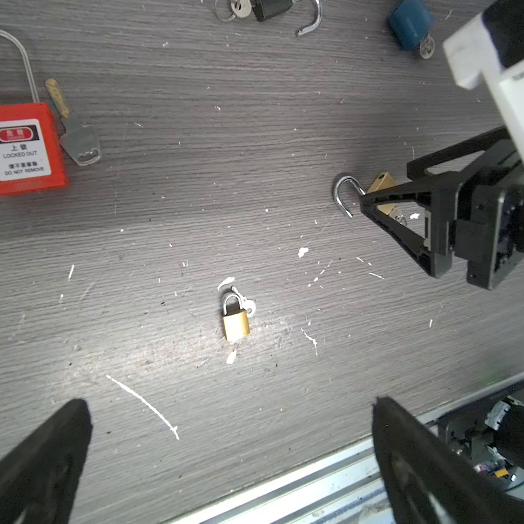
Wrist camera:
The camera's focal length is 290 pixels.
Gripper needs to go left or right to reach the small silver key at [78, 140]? Left
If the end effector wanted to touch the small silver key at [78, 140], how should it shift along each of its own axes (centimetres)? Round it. Left: 10 centimetres, up: 6 centimetres and forward: 14 centimetres
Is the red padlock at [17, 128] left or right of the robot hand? Left
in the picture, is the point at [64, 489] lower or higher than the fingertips Lower
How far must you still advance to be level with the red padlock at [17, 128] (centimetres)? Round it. Roughly 12 centimetres
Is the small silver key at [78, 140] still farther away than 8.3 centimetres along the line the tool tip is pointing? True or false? True
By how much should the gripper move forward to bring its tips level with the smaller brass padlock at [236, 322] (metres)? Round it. Roughly 0.13 metres
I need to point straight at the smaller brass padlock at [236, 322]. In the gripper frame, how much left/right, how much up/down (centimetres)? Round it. Right: 1 centimetre; down: 7 centimetres
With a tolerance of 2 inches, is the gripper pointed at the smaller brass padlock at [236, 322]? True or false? False
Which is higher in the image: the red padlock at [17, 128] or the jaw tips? The red padlock at [17, 128]
